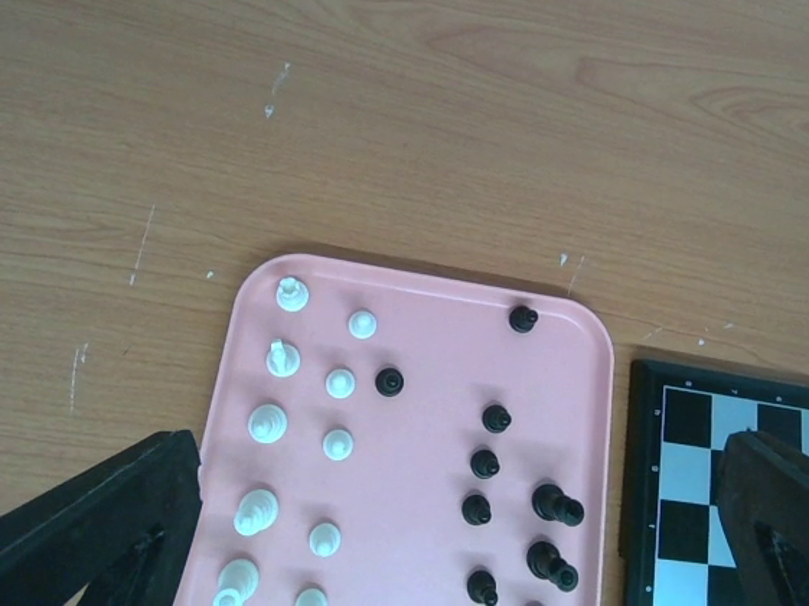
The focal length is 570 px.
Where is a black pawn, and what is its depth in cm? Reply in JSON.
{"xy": [553, 505], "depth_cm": 30.7}
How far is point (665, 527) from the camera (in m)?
0.317
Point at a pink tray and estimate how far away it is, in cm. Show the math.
Position in the image: (408, 551)
Edge pixels: (206, 428), (608, 450)
Apparent span = √((608 − 206)² + (450 − 428)²) = 403 px
Physical span ≈ 22.2 cm
Depth = focal length × physical span ÷ apparent span = 570 × 22.2 ÷ 403 = 31.4 cm
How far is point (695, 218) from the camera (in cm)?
38.9
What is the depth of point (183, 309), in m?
0.308
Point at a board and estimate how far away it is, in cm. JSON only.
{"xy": [687, 410], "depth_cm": 33.6}
